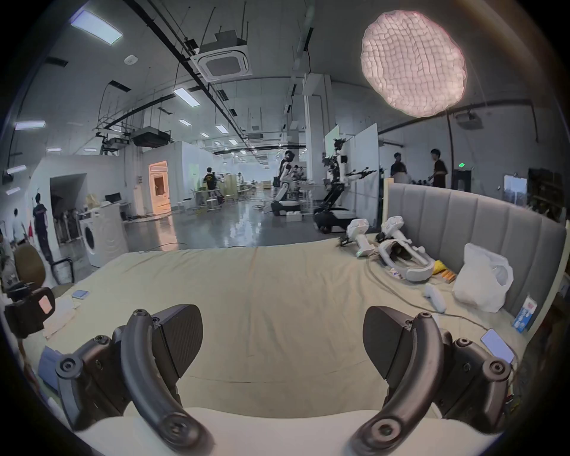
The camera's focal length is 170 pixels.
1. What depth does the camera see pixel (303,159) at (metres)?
6.582m or so.
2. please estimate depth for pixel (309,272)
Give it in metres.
I'd estimate 0.678m.
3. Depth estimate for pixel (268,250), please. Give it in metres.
Maybe 0.923m.
